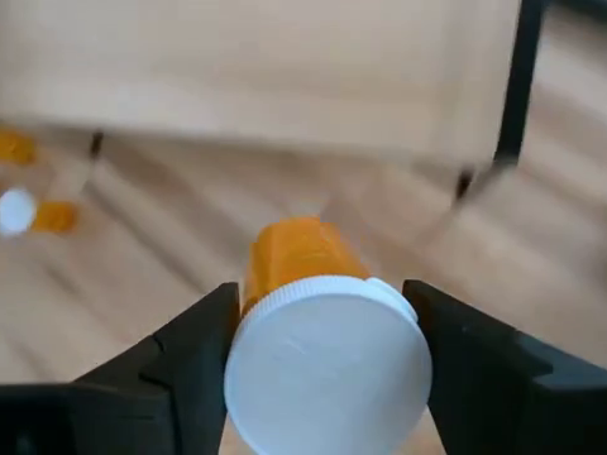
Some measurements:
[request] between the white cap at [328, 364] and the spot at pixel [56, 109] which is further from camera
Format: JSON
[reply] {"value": "spot at pixel [56, 109]"}
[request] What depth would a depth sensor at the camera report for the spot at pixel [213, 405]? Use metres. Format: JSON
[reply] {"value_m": 0.078}
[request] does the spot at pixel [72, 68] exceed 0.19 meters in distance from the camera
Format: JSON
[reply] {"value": true}
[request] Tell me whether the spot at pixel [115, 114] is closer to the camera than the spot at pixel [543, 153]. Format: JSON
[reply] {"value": true}
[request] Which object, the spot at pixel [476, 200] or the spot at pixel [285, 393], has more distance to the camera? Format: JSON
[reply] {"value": "spot at pixel [476, 200]"}
